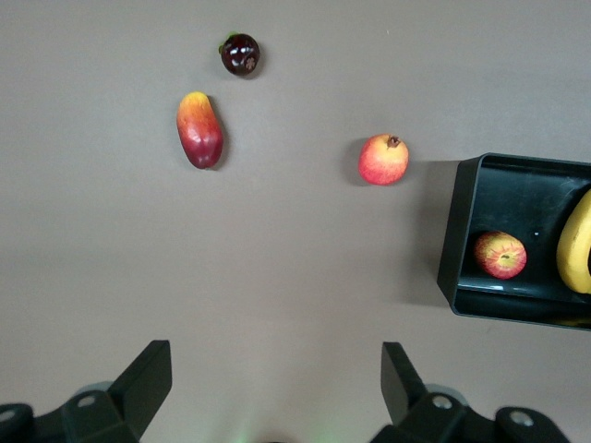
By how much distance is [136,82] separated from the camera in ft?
1.976

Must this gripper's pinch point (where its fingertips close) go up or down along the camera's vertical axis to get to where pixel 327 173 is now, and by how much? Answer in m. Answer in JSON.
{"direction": "up", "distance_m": 0.150}

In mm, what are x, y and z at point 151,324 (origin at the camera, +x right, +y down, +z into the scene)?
(-282, 190, 685)

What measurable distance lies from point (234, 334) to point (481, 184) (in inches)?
20.38

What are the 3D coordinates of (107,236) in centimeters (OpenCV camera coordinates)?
(-35.2, 2.1, 65.7)

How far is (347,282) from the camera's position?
2.112 ft

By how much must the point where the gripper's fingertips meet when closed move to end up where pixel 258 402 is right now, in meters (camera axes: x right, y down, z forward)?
(-0.069, 0.287, 0.536)

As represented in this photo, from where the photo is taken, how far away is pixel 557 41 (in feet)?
1.812

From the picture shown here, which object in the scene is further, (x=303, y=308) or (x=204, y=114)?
(x=303, y=308)

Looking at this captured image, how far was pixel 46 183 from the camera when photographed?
64.4 centimetres

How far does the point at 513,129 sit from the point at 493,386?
46.5 centimetres

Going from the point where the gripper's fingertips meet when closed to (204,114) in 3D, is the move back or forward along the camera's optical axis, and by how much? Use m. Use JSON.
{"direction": "forward", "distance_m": 0.397}

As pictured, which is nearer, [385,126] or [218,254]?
[385,126]

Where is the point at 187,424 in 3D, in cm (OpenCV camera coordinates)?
(-22.4, 40.3, 72.1)

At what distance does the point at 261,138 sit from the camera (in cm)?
60.6

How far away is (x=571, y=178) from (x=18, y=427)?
0.734 meters

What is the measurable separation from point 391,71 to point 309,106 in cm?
14.3

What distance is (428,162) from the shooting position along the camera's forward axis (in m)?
0.599

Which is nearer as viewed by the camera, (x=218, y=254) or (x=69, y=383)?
(x=218, y=254)

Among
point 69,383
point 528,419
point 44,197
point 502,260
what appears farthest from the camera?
point 69,383

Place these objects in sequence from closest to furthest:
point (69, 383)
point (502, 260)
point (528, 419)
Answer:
point (528, 419) < point (502, 260) < point (69, 383)

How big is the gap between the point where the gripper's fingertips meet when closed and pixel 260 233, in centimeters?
47.9

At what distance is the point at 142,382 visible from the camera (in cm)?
12.4

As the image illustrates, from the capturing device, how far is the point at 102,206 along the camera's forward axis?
25.45 inches

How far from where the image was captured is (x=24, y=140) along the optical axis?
0.632 m

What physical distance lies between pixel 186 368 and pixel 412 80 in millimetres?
665

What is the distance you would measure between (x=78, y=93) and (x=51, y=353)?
507mm
